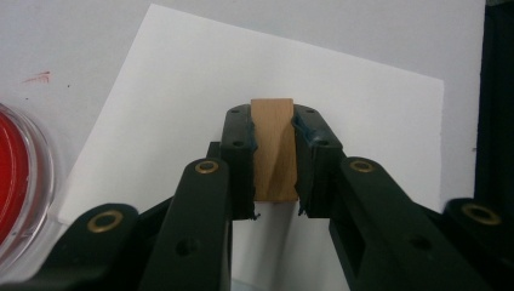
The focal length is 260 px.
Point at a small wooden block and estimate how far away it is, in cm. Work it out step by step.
Location: (275, 148)
Opposite edges: (272, 98), (275, 201)
Size in pixels = sqrt((275 - 272)^2 + (201 - 98)^2) = 103 px
Real size ≈ 3.9 cm
Depth = focal length * real size / size in pixels = 260 * 3.9 / 103 = 9.8 cm
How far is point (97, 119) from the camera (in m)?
0.12
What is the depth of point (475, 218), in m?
0.06
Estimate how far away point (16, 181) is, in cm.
9.6
